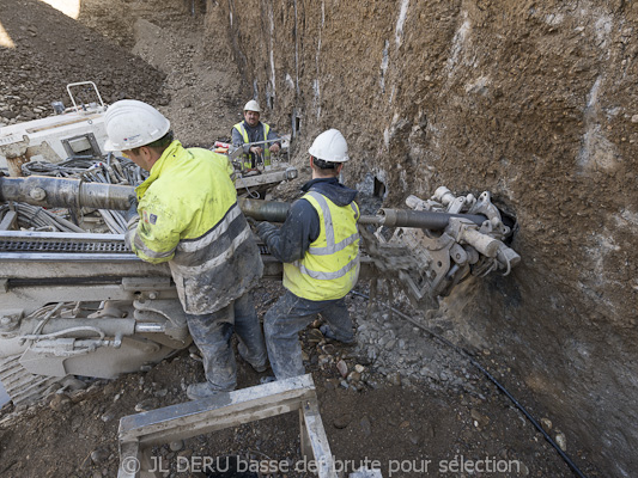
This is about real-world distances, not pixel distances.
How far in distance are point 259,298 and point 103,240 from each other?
179 centimetres

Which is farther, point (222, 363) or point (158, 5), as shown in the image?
point (158, 5)

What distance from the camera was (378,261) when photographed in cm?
287

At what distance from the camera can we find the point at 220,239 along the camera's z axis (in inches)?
83.1

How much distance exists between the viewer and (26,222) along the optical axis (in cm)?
428

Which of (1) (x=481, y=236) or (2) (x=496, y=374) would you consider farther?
(2) (x=496, y=374)

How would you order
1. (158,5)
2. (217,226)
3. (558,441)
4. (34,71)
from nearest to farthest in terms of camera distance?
1. (217,226)
2. (558,441)
3. (34,71)
4. (158,5)

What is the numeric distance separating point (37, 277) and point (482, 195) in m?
2.97

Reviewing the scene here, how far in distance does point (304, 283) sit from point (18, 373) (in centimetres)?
264

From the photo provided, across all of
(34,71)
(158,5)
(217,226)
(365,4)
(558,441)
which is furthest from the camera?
(158,5)

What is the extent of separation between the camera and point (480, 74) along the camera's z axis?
96.8 inches

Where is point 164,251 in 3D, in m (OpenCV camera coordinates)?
(-0.81, 0.07, 1.92)

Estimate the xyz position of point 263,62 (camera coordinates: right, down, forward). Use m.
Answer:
(-1.26, -4.04, 8.34)

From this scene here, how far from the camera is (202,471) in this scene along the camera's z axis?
217 centimetres

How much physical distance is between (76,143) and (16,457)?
4623 millimetres

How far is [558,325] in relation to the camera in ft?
7.76

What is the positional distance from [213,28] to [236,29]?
6.50ft

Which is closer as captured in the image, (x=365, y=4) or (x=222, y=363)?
(x=222, y=363)

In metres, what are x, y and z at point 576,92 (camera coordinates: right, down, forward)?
(1.37, -0.78, 1.94)

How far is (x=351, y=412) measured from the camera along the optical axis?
2597 millimetres

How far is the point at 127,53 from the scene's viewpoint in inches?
493

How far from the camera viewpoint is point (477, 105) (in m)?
2.53

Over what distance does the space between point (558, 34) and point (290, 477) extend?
3.02 m
